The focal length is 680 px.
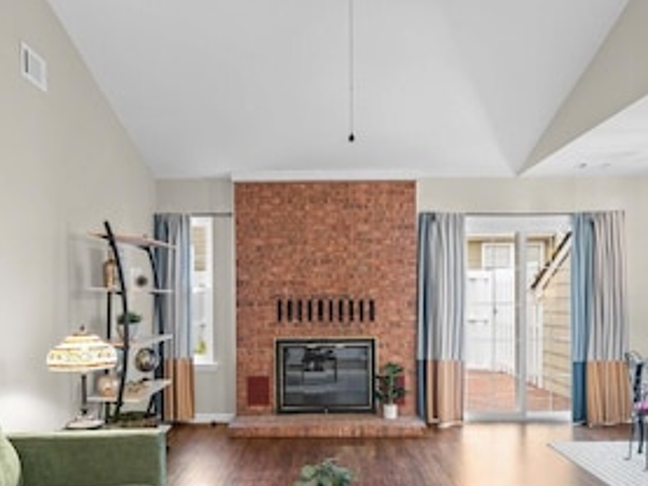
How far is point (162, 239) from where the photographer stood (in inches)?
280

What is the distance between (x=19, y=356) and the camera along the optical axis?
3.81m

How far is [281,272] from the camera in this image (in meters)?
7.01

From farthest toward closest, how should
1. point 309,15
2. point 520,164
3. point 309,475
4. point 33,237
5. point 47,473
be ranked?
point 520,164 → point 309,15 → point 33,237 → point 47,473 → point 309,475

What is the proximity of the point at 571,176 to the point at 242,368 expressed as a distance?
3.93m

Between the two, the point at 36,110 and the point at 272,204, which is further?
the point at 272,204

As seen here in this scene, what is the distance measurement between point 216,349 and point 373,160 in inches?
100

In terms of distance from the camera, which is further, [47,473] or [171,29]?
[171,29]

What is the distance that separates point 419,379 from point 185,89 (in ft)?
11.9

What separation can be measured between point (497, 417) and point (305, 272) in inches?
100

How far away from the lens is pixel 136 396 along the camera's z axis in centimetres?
493

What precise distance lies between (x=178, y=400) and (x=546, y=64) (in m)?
4.65

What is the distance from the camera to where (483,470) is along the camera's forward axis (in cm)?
498

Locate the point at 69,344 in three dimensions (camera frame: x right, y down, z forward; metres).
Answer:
(-1.47, 0.60, 3.82)

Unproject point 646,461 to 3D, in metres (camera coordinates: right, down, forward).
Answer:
(2.46, 1.68, 5.03)

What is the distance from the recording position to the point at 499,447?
19.1ft

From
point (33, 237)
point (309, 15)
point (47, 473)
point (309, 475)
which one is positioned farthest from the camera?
point (309, 15)

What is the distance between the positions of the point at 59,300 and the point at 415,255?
147 inches

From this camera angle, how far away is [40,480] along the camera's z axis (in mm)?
2950

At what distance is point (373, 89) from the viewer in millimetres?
5730

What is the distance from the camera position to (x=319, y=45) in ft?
17.2

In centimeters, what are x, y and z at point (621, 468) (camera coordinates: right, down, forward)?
(223, 171, 495)

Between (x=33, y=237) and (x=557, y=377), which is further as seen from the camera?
(x=557, y=377)
